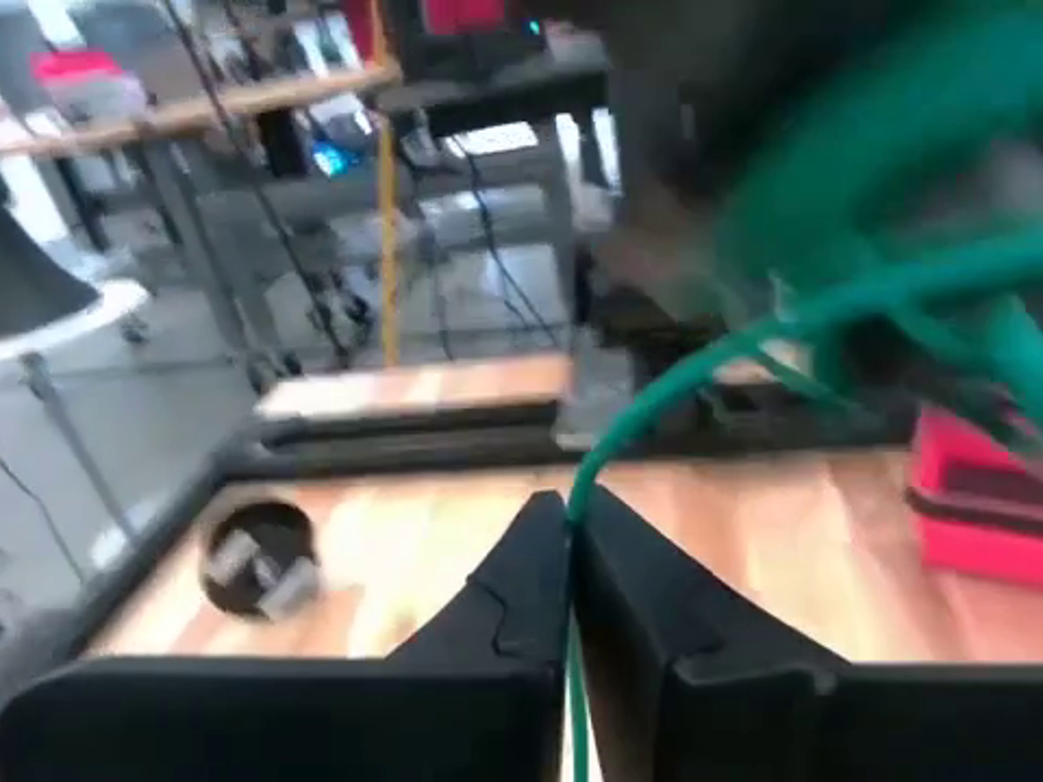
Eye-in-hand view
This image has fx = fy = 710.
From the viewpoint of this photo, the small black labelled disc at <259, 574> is 41.6 centimeters away.
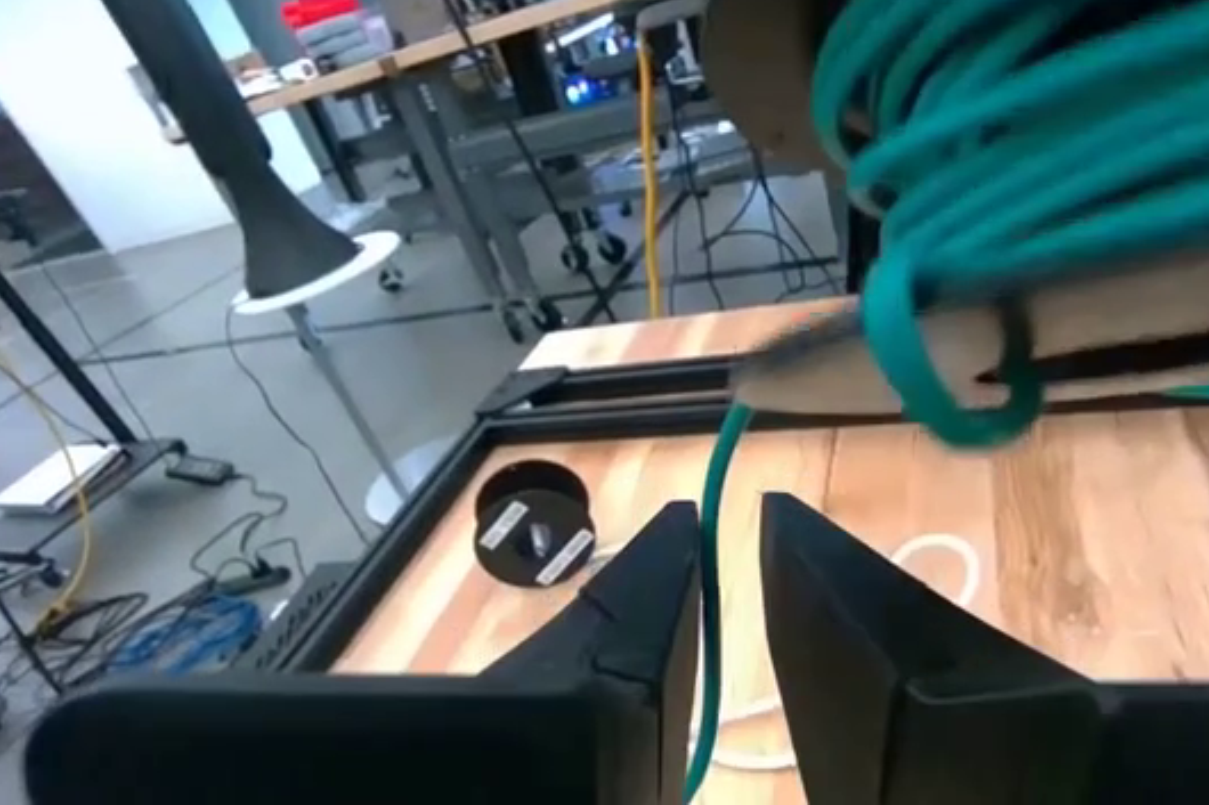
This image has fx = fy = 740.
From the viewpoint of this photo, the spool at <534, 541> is 41.5 centimeters away.
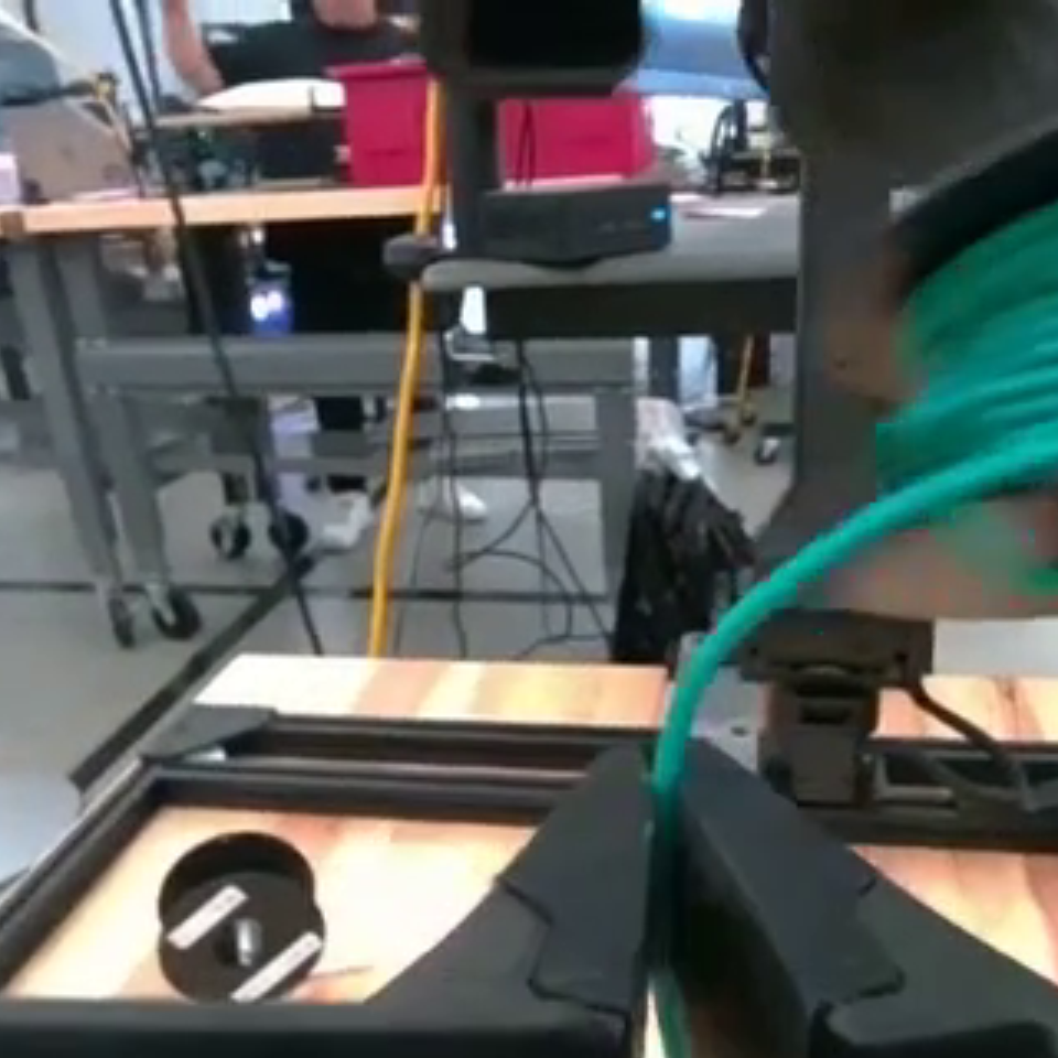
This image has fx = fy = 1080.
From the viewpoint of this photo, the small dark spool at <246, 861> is 45.9 centimeters away.
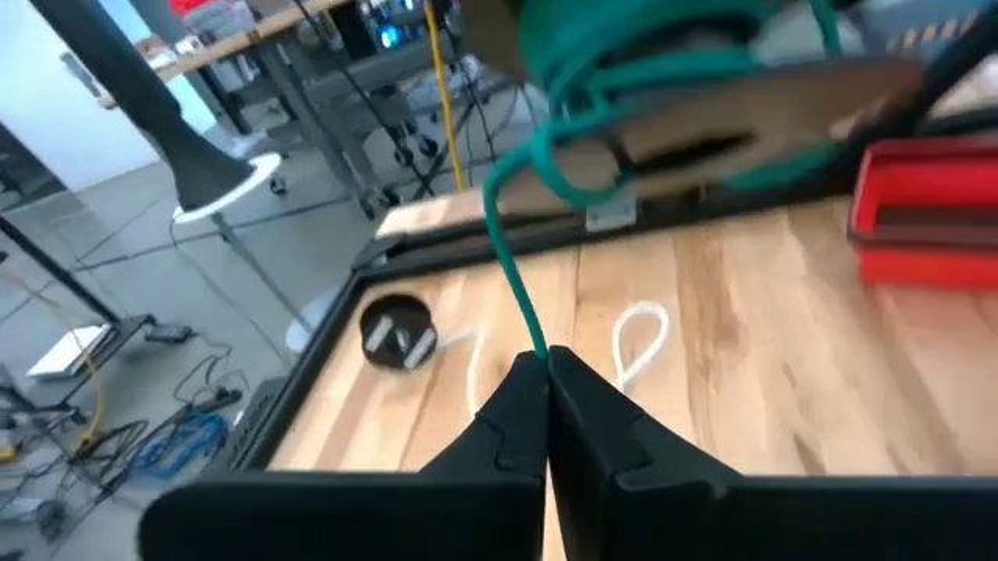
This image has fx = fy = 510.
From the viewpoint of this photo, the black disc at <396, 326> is 44.8 centimeters away.
